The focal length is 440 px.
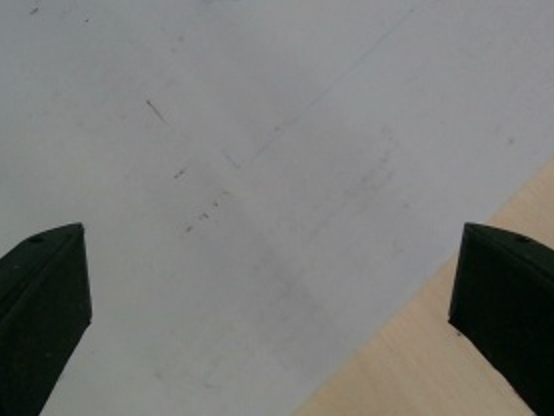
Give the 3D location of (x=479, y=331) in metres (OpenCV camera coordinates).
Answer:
(0.040, 0.025, 0.091)

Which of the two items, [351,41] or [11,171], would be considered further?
[351,41]

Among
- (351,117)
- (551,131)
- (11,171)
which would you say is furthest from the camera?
(551,131)

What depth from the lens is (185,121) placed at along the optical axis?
0.806 feet

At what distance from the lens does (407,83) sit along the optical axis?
27.2cm

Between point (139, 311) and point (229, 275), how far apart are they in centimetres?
5.3

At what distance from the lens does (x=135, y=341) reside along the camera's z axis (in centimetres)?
22.9

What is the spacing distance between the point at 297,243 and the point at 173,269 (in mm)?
71

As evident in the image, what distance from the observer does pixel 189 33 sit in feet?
0.823

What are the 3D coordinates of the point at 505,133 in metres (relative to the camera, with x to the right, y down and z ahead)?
(0.137, -0.045, 0.280)

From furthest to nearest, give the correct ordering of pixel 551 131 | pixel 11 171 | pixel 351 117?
pixel 551 131, pixel 351 117, pixel 11 171

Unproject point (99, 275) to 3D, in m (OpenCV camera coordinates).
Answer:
(-0.098, 0.037, 0.229)

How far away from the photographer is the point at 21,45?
0.765 feet

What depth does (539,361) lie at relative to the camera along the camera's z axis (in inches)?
3.00

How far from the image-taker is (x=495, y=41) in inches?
11.23

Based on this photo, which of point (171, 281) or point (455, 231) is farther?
point (455, 231)

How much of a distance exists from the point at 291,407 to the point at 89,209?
157 millimetres

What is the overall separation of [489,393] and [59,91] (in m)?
0.311

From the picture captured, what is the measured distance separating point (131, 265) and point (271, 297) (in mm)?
80

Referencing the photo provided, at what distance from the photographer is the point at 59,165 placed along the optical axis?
23.0cm

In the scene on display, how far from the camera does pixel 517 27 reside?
0.948 feet

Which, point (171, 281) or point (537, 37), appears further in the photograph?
point (537, 37)

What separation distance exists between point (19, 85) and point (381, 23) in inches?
8.47
